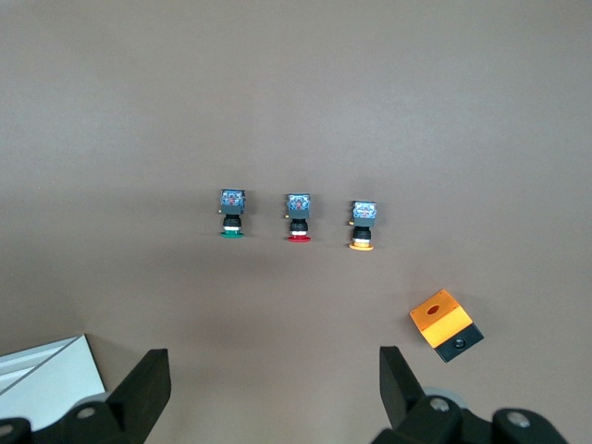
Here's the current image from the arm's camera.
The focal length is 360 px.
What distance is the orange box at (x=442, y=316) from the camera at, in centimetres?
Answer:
about 53.7 centimetres
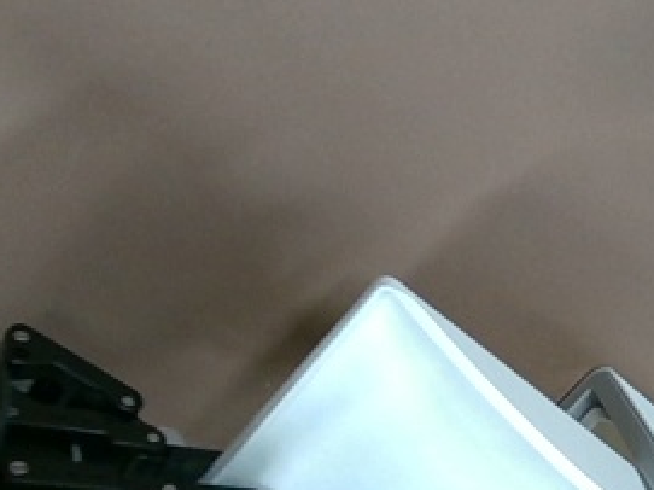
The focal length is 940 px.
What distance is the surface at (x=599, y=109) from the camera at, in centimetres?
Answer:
about 40.7 centimetres
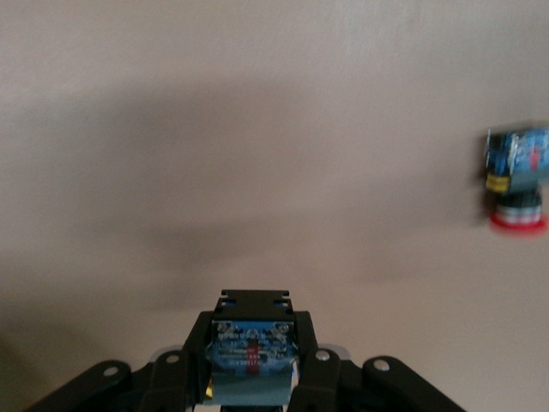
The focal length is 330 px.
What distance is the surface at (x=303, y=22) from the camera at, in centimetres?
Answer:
about 21.5 centimetres
